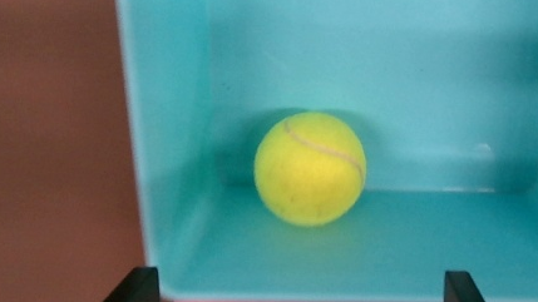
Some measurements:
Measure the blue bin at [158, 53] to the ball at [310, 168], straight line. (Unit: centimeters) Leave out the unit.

10

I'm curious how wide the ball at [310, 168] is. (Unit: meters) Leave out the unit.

0.07

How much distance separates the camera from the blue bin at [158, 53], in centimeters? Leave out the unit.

22

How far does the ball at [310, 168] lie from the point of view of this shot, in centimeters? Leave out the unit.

27

